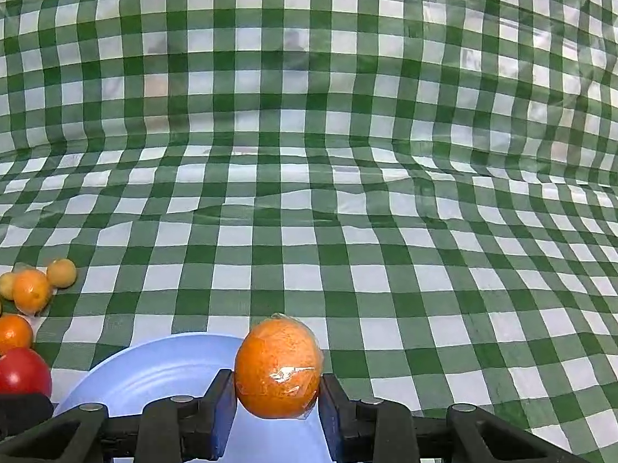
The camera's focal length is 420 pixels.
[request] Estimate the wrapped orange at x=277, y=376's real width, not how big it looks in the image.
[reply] 1.2 in
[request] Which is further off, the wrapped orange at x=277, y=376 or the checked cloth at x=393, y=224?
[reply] the checked cloth
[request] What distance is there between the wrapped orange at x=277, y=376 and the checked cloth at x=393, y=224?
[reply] 12.9 in
